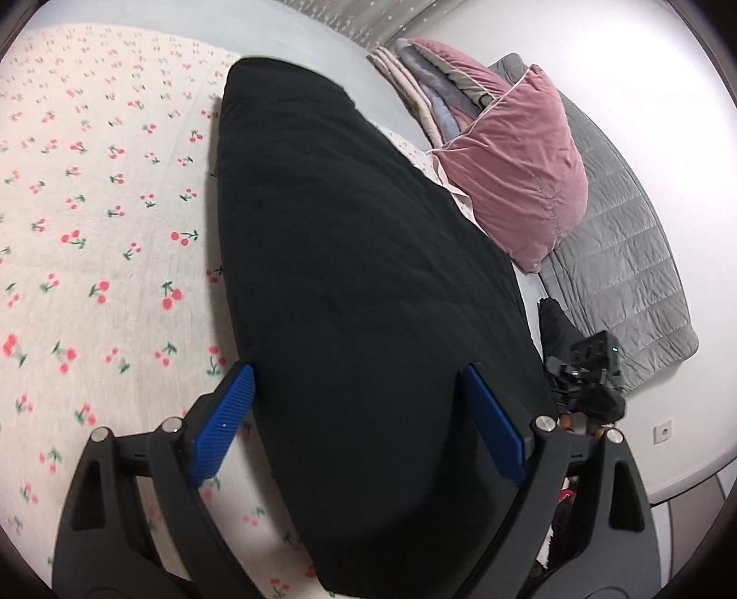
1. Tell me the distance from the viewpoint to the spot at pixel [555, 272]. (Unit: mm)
Around 884mm
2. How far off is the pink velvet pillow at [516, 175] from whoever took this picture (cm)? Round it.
Around 53cm
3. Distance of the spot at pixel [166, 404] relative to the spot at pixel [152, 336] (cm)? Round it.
Around 4cm
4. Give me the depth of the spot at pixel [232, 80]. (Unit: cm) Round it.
Around 19cm
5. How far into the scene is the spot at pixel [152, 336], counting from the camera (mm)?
Around 128mm
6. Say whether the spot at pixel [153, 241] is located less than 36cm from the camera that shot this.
Yes
